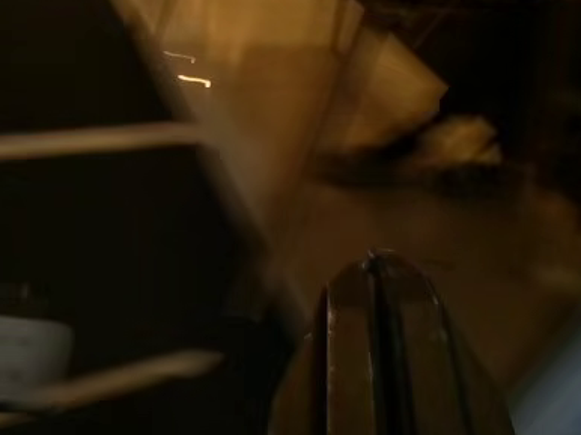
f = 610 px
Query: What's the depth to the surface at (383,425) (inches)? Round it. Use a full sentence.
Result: The z-distance from the camera to the surface at (383,425) is 3 inches.
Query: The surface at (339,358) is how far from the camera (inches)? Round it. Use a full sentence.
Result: Relative to the camera, the surface at (339,358) sits at a depth of 3 inches.
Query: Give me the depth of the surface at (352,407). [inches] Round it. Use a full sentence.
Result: Looking through the camera, the surface at (352,407) is about 3 inches away.
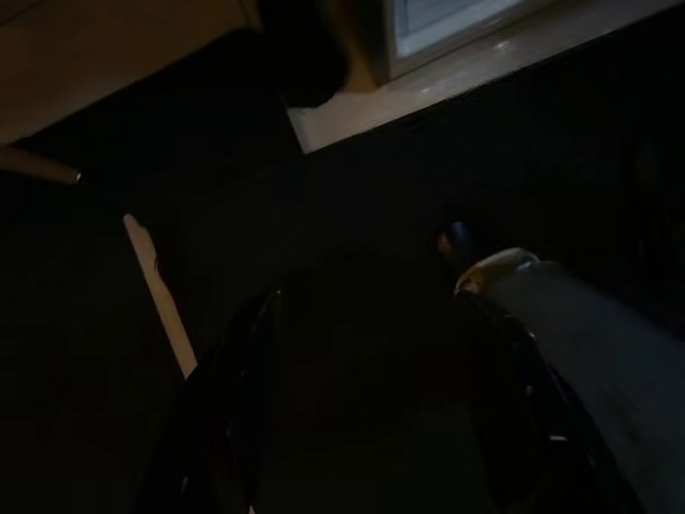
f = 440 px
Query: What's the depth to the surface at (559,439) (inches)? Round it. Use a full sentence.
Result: The z-distance from the camera to the surface at (559,439) is 3 inches.
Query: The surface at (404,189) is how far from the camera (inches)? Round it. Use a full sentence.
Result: Relative to the camera, the surface at (404,189) sits at a depth of 23 inches.
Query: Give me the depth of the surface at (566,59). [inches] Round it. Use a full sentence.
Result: Looking through the camera, the surface at (566,59) is about 21 inches away.
